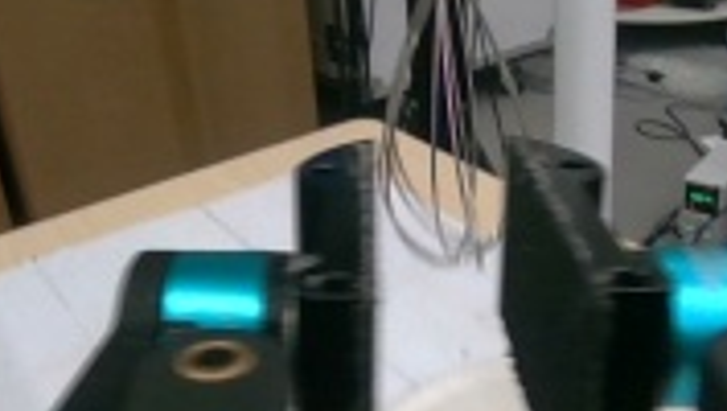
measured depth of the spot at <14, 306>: 58.2 centimeters.
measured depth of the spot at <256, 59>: 216.6 centimeters.
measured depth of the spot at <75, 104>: 195.5 centimeters.
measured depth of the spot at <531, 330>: 9.6 centimeters.
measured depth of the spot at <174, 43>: 203.1 centimeters.
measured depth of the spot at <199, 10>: 203.7 centimeters.
